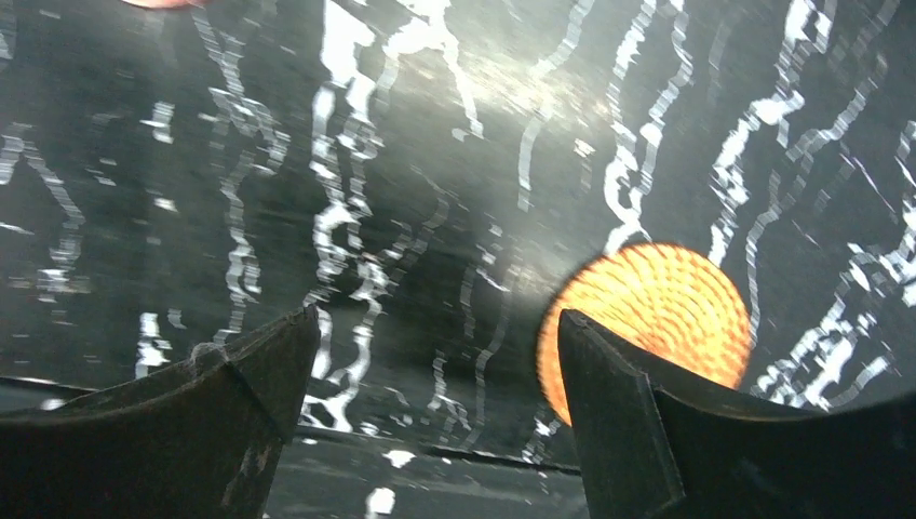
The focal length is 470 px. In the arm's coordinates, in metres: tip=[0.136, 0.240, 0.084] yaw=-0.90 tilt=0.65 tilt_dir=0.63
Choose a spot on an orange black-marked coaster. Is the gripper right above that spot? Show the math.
Orange black-marked coaster: at (654, 291)
Spot straight below the gripper: (435, 267)
Offset right in the image ~ 0.106 m
Offset up in the image ~ -0.014 m
Image right, in the arm's axes = (cos(yaw), sin(yaw)) = (cos(-0.90), sin(-0.90)) = (0.622, -0.783)
Image up, in the arm's axes = (-sin(yaw), cos(yaw)) = (0.783, 0.622)
Move = offset right * image right + offset up * image up = 0.106 * (0.622, -0.783) + (-0.014) * (0.783, 0.622) = (0.055, -0.092) m
Target = tip + move = (0.136, 0.240) + (0.055, -0.092) = (0.191, 0.148) m
Length of the move = sqrt(0.055**2 + (-0.092)**2) = 0.107 m
Lined up (within 0.02 m)? 0.107 >= 0.02, so no
